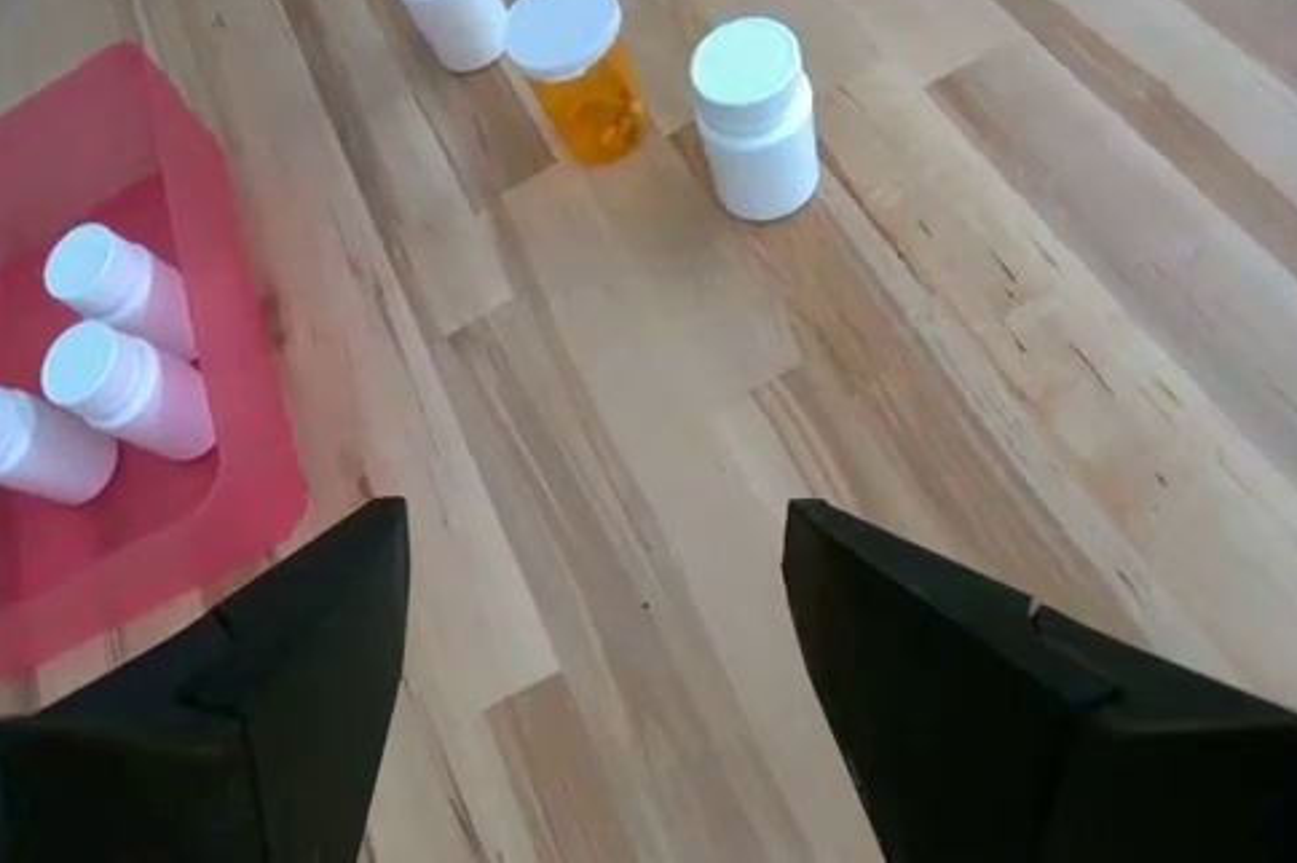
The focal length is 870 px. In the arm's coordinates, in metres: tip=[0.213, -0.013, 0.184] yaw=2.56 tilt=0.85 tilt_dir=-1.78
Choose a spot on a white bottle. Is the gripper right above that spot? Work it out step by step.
White bottle: pixel (754, 95)
Going straight down, the gripper lands at: (798, 670)
Offset right in the image ~ 0.015 m, ignoring height (the point only appears left of the landing spot because of the viewpoint)
Offset up in the image ~ 0.169 m
Image right, in the arm's axes = (cos(yaw), sin(yaw)) = (cos(2.56), sin(2.56)) = (-0.836, 0.549)
Image up, in the arm's axes = (-sin(yaw), cos(yaw)) = (-0.549, -0.836)
Move = offset right * image right + offset up * image up = 0.015 * (-0.836, 0.549) + 0.169 * (-0.549, -0.836) = (-0.105, -0.133) m
New position = tip + move = (0.213, -0.013) + (-0.105, -0.133) = (0.108, -0.146) m
Distance to move = sqrt((-0.105)**2 + (-0.133)**2) = 0.169 m
Lined up (within 0.02 m)? 0.169 >= 0.02, so no
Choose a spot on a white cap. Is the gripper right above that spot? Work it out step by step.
White cap: pixel (561, 28)
Going straight down, the gripper lands at: (798, 670)
Offset right in the image ~ -0.051 m
Offset up in the image ~ 0.223 m
Image right, in the arm's axes = (cos(yaw), sin(yaw)) = (cos(2.56), sin(2.56)) = (-0.836, 0.549)
Image up, in the arm's axes = (-sin(yaw), cos(yaw)) = (-0.549, -0.836)
Move = offset right * image right + offset up * image up = -0.051 * (-0.836, 0.549) + 0.223 * (-0.549, -0.836) = (-0.080, -0.214) m
New position = tip + move = (0.213, -0.013) + (-0.080, -0.214) = (0.133, -0.227) m
Distance to move = sqrt((-0.080)**2 + (-0.214)**2) = 0.228 m
Lined up (within 0.02 m)? 0.228 >= 0.02, so no
